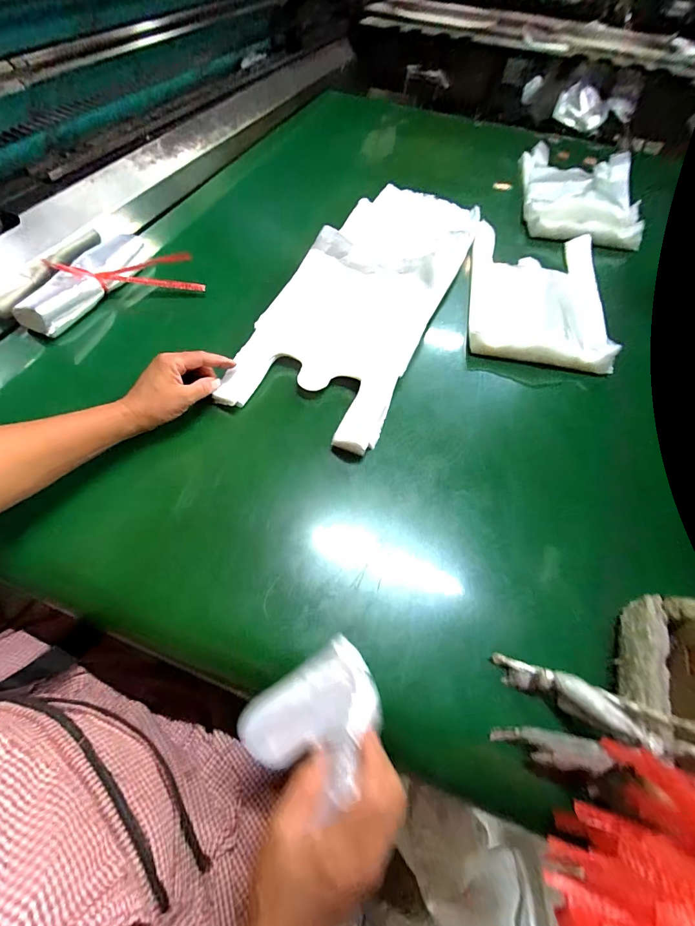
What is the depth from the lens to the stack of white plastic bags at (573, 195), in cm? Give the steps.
Edge pixels: (522, 203), (638, 203)
True size across the line of sight ≈ 23.3 cm
Apparent size = 638 - 522 = 116 px
Focal length ≈ 380 px
Distance = focal length · true size / apparent size = 380 · 23.3 / 116 = 76.3 cm
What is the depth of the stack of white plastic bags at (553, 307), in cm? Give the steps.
Edge pixels: (582, 235), (582, 372)
True size across the line of sight ≈ 21.7 cm
Apparent size = 372 - 235 = 137 px
Distance = focal length · true size / apparent size = 380 · 21.7 / 137 = 60.2 cm
